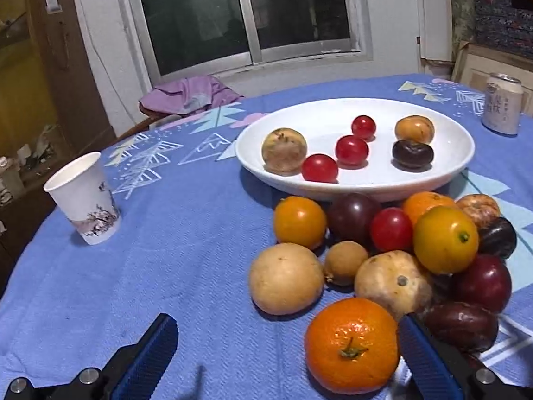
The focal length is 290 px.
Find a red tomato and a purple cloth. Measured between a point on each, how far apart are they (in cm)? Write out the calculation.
Red tomato: at (318, 167), depth ≈ 23.4 cm
Purple cloth: at (194, 94), depth ≈ 96.5 cm
Offset across the image ≈ 63.6 cm
Depth offset = 96.5 − 23.4 = 73.1 cm
Distance = √(offset across the image² + depth offset²) = √(63.6² + 73.1²) = 96.9 cm
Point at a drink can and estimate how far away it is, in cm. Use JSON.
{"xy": [503, 96], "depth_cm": 28.3}
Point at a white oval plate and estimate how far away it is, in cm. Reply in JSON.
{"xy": [323, 121], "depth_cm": 36.9}
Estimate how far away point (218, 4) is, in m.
1.042
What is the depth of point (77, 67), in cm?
84.4
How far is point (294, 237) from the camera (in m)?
0.186
